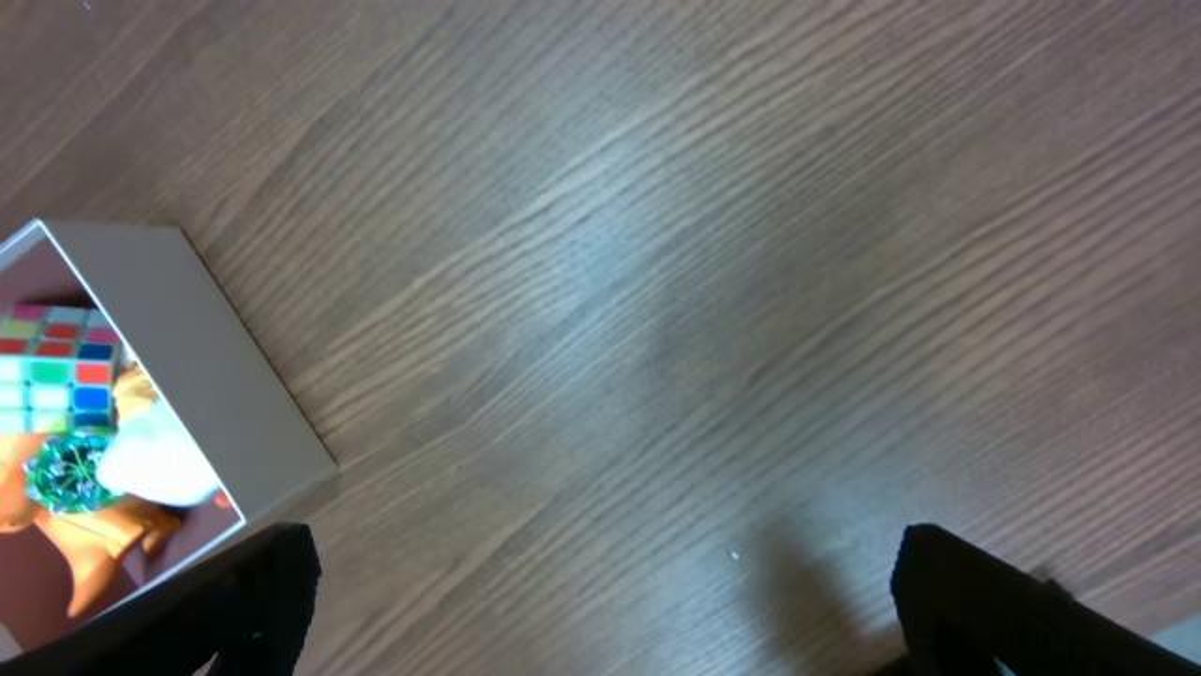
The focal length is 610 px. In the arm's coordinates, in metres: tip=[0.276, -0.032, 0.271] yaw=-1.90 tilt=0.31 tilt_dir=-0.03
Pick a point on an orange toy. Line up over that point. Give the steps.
Orange toy: pixel (98, 536)
Where the gripper would land: (640, 334)
Gap right in the picture: about -0.327 m
Gap up in the picture: about -0.125 m
Picture right, in the arm's axes = (cos(yaw), sin(yaw)) = (cos(-1.90), sin(-1.90)) = (-0.323, -0.946)
Picture up, in the arm's axes = (-sin(yaw), cos(yaw)) = (0.946, -0.323)
Move = gap right * picture right + gap up * picture up = -0.327 * (-0.323, -0.946) + (-0.125) * (0.946, -0.323) = (-0.013, 0.350) m
Target = tip + move = (0.276, -0.032) + (-0.013, 0.350) = (0.263, 0.318) m
Distance to move = sqrt((-0.013)^2 + 0.350^2) = 0.350 m
Already lined up (within 0.02 m)? 0.350 >= 0.02, so no
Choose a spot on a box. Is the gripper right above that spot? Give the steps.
Box: pixel (119, 271)
Where the gripper would land: (640, 334)
Gap right in the picture: about -0.286 m
Gap up in the picture: about 0.037 m
Picture right, in the arm's axes = (cos(yaw), sin(yaw)) = (cos(-1.90), sin(-1.90)) = (-0.323, -0.946)
Picture up, in the arm's axes = (-sin(yaw), cos(yaw)) = (0.946, -0.323)
Move = gap right * picture right + gap up * picture up = -0.286 * (-0.323, -0.946) + 0.037 * (0.946, -0.323) = (0.127, 0.259) m
Target = tip + move = (0.276, -0.032) + (0.127, 0.259) = (0.403, 0.227) m
Distance to move = sqrt(0.127^2 + 0.259^2) = 0.288 m
Lined up (within 0.02 m)? 0.288 >= 0.02, so no
